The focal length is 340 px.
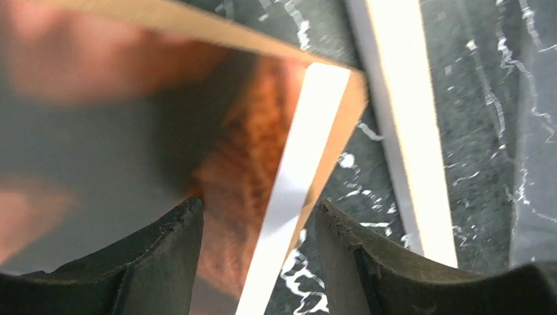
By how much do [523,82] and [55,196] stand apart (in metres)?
0.209

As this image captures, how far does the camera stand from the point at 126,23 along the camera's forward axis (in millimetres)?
111

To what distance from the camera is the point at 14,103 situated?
116 millimetres

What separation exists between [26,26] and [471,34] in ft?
0.536

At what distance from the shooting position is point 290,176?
6.01 inches

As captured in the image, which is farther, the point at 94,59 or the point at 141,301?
the point at 94,59

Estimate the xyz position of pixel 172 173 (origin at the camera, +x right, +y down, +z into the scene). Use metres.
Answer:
(-0.045, 0.007, 0.141)

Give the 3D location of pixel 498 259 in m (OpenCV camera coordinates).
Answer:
(0.137, 0.064, 0.214)

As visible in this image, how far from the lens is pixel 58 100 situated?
118mm

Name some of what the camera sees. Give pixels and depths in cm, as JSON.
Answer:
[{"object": "brown backing board", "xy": [133, 5], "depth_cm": 10.9}]

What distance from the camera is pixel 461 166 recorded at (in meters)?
0.171

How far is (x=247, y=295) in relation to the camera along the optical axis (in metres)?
0.184

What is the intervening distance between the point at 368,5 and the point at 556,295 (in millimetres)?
99

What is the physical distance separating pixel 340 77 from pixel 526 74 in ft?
0.286

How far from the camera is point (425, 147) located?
0.449 ft

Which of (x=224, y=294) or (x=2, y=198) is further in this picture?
(x=224, y=294)

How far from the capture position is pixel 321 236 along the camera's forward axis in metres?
0.132

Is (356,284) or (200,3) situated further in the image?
(200,3)
